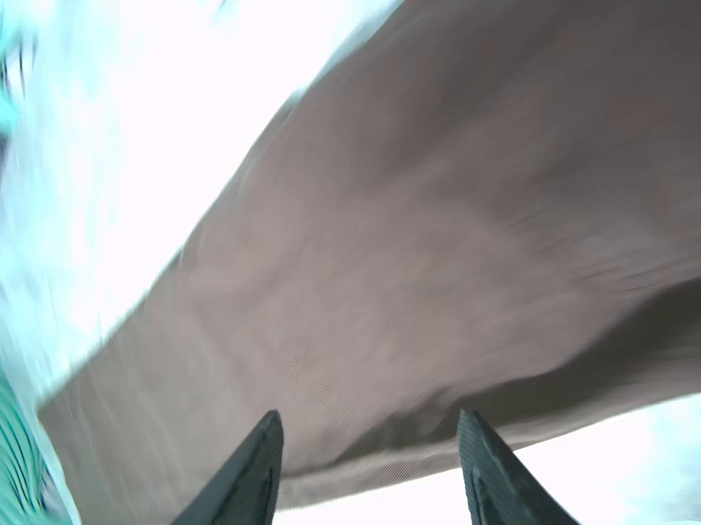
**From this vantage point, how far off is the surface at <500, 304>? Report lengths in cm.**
Somewhere near 16.7 cm.

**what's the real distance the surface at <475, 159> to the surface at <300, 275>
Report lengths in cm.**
My estimate is 14.4 cm.

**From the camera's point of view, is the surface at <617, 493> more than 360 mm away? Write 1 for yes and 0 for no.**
0

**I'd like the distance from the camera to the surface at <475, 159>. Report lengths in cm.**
Looks like 16.1 cm.

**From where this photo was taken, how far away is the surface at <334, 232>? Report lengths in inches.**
I'd say 8.3 in.

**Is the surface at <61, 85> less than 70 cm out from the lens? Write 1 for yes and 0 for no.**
1

